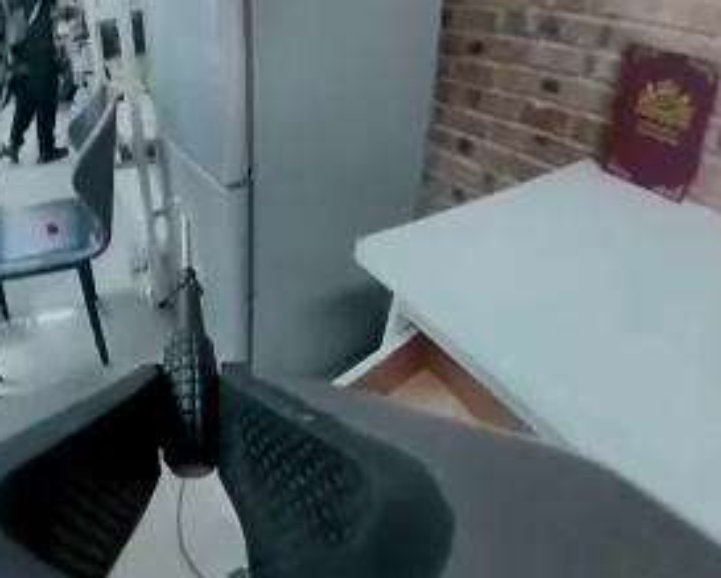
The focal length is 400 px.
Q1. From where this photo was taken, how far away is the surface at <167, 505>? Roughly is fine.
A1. Around 845 mm.

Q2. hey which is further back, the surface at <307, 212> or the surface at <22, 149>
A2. The surface at <22, 149>.

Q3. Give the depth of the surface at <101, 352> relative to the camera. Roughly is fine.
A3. Around 1048 mm.

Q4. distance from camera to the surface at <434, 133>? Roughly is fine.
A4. Around 1015 mm.

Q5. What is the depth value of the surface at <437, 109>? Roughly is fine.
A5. Around 976 mm.

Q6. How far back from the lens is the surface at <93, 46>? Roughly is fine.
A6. Around 1241 mm.

